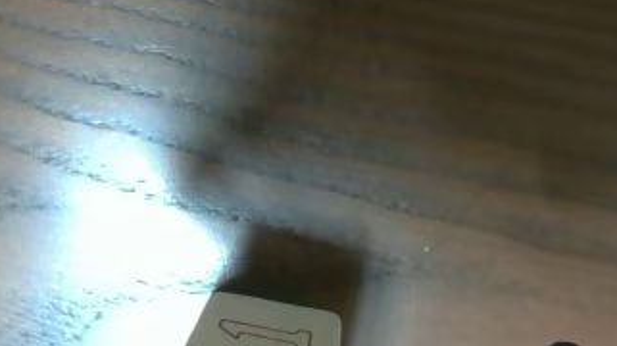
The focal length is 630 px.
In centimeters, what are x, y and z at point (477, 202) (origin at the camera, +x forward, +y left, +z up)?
(12.9, -3.4, -0.6)

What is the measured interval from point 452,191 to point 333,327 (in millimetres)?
37

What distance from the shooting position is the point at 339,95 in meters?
0.12

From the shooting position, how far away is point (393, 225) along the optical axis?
0.431 ft

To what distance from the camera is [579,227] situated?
0.13 m

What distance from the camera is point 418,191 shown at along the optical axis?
0.13 meters

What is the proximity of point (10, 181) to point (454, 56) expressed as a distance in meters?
0.10

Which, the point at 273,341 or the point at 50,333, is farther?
the point at 50,333

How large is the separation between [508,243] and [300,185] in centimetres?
4.4

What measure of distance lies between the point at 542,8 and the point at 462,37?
0.01 metres

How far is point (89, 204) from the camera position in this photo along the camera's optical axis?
135 mm

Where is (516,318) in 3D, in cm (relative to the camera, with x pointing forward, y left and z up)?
(13.5, -4.3, -3.1)

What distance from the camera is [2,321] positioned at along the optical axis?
0.476 ft

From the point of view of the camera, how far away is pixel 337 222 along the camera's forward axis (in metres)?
0.13

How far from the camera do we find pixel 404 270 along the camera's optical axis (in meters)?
0.13

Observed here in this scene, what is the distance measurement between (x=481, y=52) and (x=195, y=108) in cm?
5.7

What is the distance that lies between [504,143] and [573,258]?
2.8 centimetres

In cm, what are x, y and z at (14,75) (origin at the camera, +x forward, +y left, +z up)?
(12.9, 6.3, 2.1)

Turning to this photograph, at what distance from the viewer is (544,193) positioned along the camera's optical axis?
0.13 meters
